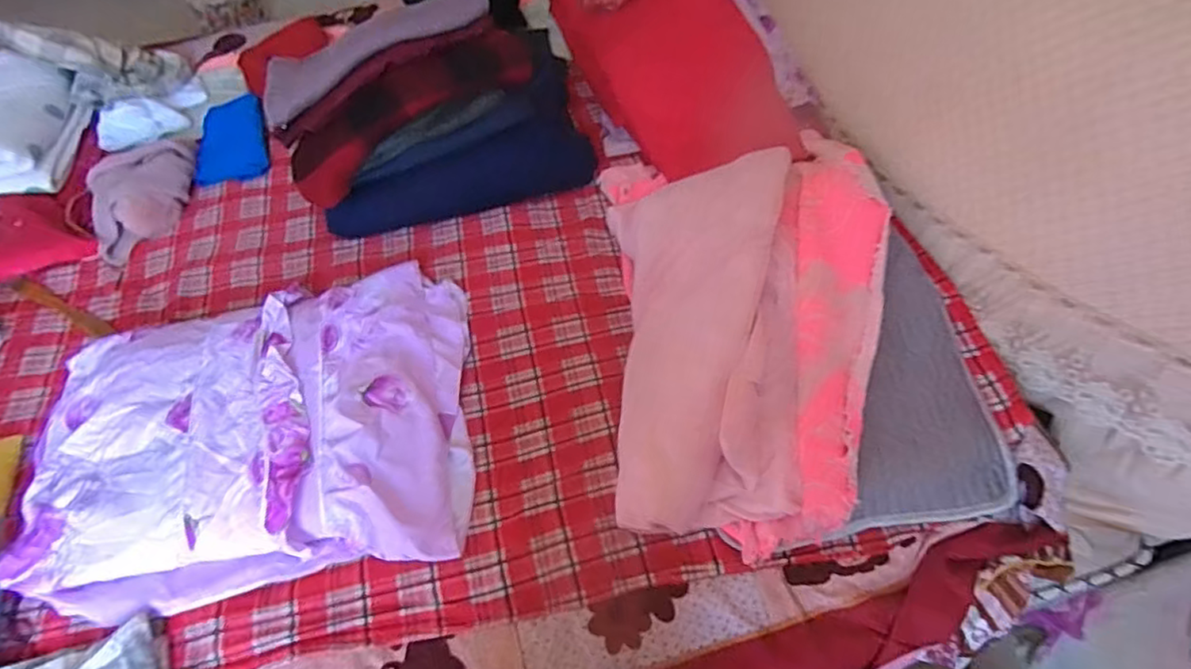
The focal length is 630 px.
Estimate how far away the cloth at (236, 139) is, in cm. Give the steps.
Edges: (244, 93), (244, 180)
Physical size: about 21.7 cm
Size in pixels = 180 - 93 = 87 px
Distance = focal length * physical size / size in pixels = 630 * 21.7 / 87 = 157.1 cm
